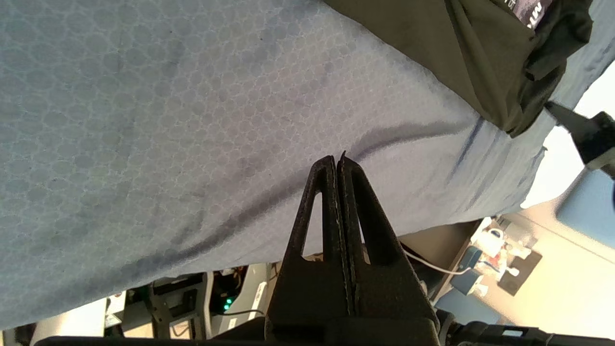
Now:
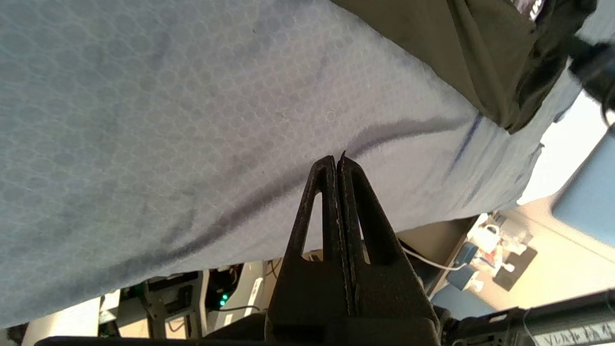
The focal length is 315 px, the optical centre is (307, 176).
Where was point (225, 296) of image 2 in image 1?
[229, 300]
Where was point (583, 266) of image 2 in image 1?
[589, 271]
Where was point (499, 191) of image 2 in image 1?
[502, 194]
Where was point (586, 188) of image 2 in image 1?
[590, 191]
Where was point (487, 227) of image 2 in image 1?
[491, 230]
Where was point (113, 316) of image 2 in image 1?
[118, 320]
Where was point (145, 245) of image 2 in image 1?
[156, 245]
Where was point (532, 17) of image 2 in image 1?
[532, 23]
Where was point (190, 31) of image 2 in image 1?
[203, 40]
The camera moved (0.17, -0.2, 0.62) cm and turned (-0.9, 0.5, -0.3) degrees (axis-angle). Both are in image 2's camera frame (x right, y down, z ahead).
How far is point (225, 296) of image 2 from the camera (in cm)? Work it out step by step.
Same point in image 1: (229, 300)
Lens distortion: small
Corrected for the turn = (229, 300) rotated by (0.9, -0.5, 0.3) degrees = (226, 294)
Shift in y = 294 − 296 = -2 px, too small to triangulate
Depth by eye ≈ 80.8 cm
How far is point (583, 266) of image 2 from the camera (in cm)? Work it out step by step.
Same point in image 1: (589, 271)
Lens distortion: small
Corrected for the turn = (589, 271) rotated by (0.9, -0.5, 0.3) degrees = (582, 266)
Shift in x = 582 − 583 = -1 px, too small to triangulate
Depth by eye ≈ 134.3 cm
